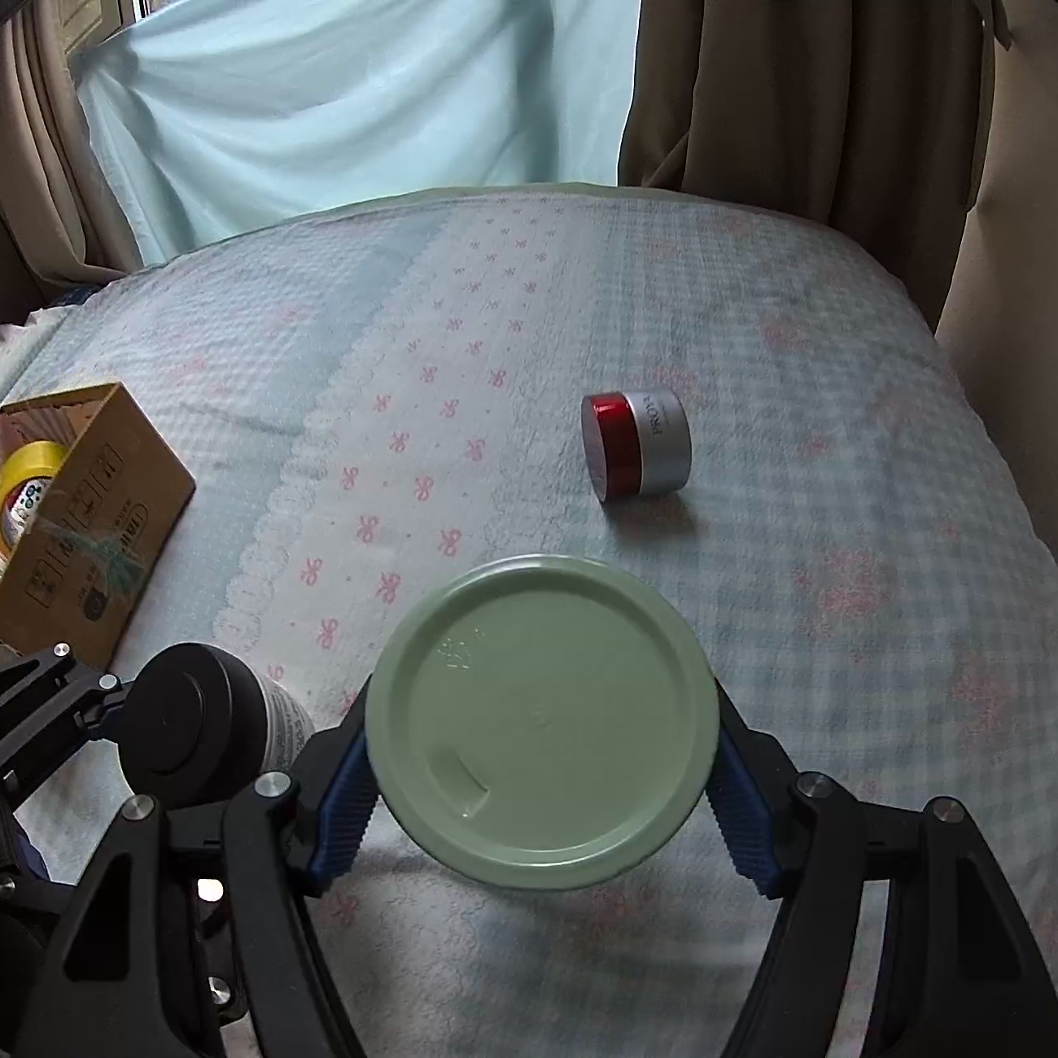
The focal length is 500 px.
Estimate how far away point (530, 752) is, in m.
0.083
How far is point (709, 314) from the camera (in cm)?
32.5
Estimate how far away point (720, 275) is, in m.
0.357
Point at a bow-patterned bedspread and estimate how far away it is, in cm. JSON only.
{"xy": [864, 650], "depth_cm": 18.5}
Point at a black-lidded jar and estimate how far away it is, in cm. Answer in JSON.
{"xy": [185, 737], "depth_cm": 9.4}
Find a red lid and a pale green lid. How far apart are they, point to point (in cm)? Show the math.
Red lid: pixel (619, 447), depth ≈ 21.2 cm
Pale green lid: pixel (543, 721), depth ≈ 8.6 cm
Gap across the image ≈ 8.4 cm
Depth gap = 21.2 - 8.6 = 12.6 cm
Total distance = √(gap across the image² + depth gap²) = √(8.4² + 12.6²) = 15.1 cm
